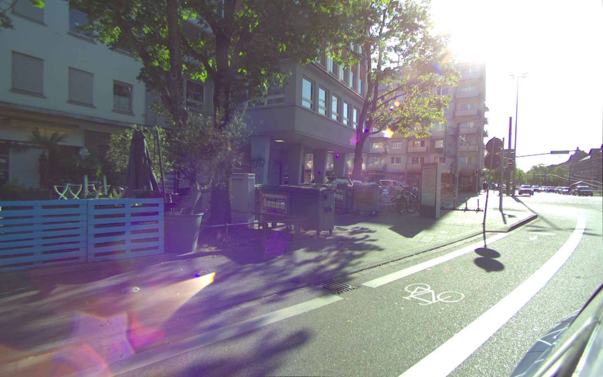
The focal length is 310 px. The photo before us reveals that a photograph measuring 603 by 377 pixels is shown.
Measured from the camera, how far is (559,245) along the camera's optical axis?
8101 mm

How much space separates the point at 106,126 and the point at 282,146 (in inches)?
532

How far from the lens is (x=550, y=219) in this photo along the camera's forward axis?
13659 mm

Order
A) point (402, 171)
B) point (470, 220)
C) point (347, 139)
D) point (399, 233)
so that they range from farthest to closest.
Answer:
point (402, 171) > point (347, 139) > point (470, 220) > point (399, 233)

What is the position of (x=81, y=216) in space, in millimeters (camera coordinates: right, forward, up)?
(-3477, 5010, -486)

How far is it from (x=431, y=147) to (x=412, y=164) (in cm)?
411

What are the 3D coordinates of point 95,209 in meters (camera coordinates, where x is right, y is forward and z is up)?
(-3.33, 5.14, -0.39)

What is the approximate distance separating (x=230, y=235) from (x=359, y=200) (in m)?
7.36

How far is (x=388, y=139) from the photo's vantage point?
57.3m

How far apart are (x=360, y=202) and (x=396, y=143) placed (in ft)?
152

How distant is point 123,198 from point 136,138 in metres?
2.35

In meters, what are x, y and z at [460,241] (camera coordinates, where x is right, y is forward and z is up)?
(4.44, 8.52, -1.48)

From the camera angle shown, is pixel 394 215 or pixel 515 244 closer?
pixel 515 244

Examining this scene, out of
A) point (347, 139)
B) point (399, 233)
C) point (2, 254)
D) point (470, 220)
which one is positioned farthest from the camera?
point (347, 139)

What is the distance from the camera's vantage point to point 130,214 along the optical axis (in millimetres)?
5478

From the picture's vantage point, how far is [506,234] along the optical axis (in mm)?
9772

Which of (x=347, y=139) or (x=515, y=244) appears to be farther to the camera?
(x=347, y=139)

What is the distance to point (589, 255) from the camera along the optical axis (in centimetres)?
680

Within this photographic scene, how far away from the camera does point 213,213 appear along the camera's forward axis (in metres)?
7.81

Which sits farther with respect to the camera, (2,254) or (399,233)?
(399,233)

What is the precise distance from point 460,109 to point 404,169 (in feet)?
41.5

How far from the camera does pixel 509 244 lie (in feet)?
26.5

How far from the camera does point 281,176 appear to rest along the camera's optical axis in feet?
92.9
